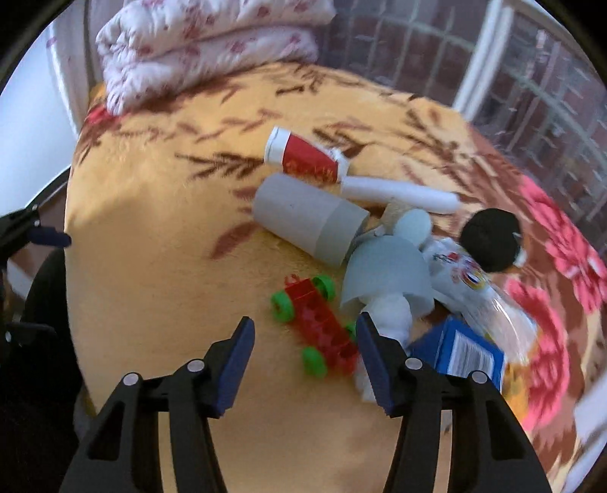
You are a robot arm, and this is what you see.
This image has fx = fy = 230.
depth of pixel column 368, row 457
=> ~0.102 m
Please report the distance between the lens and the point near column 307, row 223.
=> ~0.156 m
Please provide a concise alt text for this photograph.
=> A two-fingered gripper faces a toy car and a cluster of assorted small objects on a floral bed covering.
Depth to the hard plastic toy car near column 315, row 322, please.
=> ~0.136 m
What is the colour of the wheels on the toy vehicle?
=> Green
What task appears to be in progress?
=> Picking up objects from a bed
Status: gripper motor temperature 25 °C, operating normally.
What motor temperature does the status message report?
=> 25 °C
